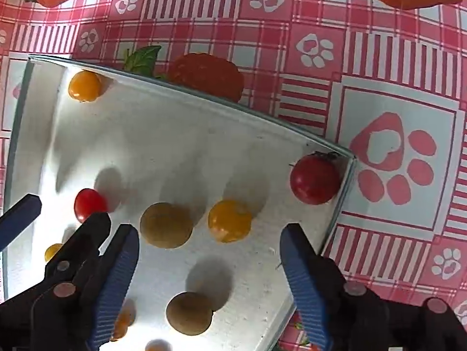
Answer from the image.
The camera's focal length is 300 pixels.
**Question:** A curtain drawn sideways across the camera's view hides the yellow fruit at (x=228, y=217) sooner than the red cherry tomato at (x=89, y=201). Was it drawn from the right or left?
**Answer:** Right.

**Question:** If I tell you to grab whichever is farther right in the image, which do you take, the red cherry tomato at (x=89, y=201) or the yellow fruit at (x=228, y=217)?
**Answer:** The yellow fruit.

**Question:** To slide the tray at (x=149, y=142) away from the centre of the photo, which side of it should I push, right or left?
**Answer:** Right.

